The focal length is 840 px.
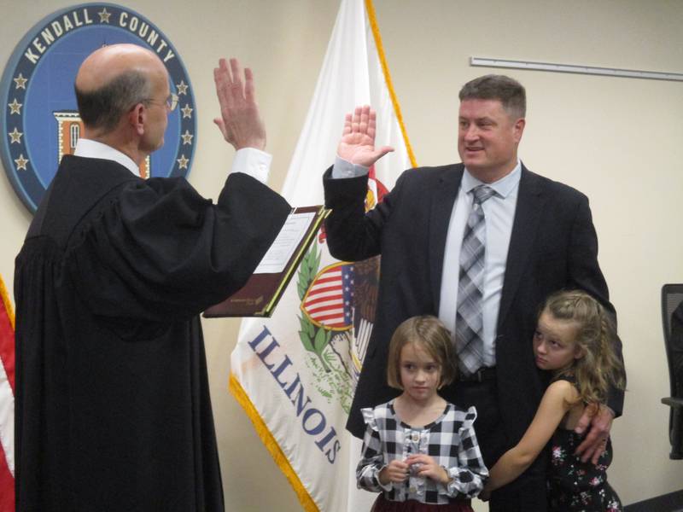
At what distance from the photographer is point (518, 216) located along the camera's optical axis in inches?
95.3

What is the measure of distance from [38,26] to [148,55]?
3.92 feet

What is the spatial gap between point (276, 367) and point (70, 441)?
143cm

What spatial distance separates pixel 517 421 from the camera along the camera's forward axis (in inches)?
93.6

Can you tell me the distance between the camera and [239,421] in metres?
3.42

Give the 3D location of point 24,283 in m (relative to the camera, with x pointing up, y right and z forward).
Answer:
(-0.06, -0.68, 1.80)

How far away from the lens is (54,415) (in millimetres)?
1770

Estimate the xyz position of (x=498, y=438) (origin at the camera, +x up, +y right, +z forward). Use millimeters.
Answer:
(-526, 452, 2432)

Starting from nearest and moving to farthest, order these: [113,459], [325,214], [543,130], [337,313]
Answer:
1. [113,459]
2. [325,214]
3. [337,313]
4. [543,130]

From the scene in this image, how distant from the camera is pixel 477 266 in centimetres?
240

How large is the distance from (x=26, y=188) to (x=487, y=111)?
1.52 metres

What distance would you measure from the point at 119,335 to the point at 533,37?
2997 millimetres

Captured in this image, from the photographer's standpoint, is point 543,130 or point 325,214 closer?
point 325,214

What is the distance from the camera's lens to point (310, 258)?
319cm

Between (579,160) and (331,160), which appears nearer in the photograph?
(331,160)

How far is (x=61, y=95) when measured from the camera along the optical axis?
9.30 ft

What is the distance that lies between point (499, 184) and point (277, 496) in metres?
1.77

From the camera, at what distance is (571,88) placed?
4.21m

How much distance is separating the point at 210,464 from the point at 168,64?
1657 mm

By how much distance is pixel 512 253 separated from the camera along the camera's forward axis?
7.82 ft

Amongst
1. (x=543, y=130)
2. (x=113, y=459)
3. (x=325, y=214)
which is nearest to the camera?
(x=113, y=459)

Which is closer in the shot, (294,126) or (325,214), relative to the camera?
(325,214)

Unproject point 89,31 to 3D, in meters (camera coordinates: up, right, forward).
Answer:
(0.77, -0.86, 2.88)
